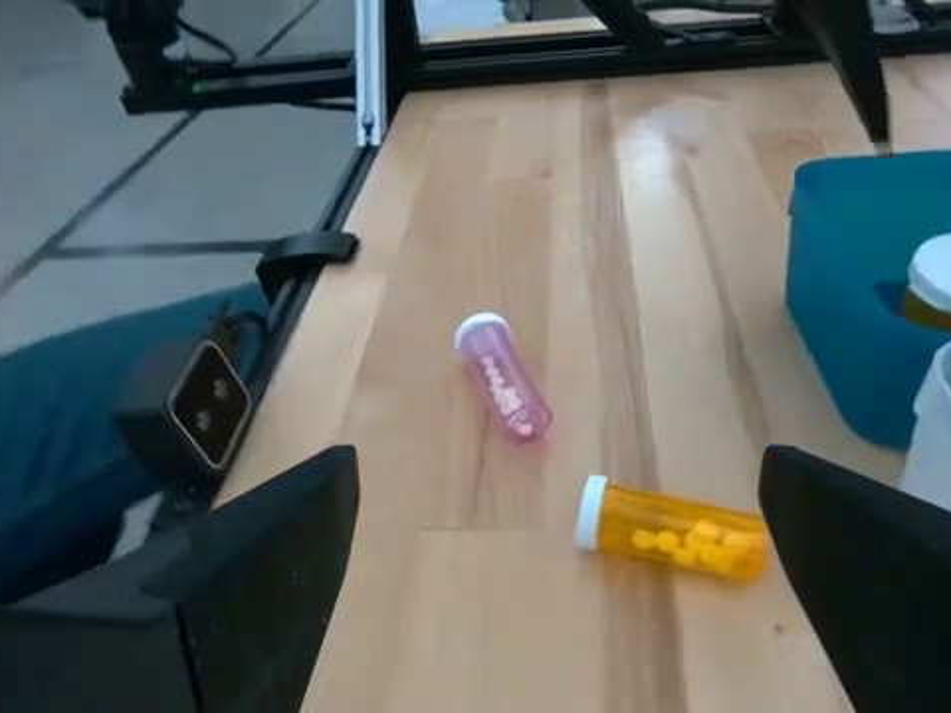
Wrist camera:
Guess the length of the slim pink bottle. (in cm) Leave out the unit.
6.5
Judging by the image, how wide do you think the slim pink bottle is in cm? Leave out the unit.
2.2
